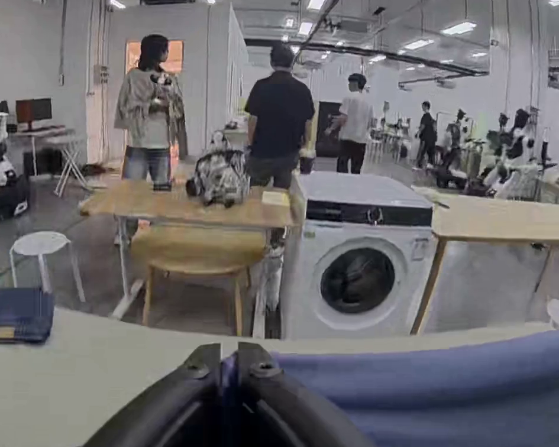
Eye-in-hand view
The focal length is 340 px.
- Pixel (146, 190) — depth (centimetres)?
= 162.7
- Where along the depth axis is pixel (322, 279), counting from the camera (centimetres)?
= 147.3
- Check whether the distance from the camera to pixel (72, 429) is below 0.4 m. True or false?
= false
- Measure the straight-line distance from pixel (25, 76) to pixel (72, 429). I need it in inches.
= 224.8
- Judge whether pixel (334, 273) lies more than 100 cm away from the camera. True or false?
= true
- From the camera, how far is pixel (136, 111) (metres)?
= 2.272
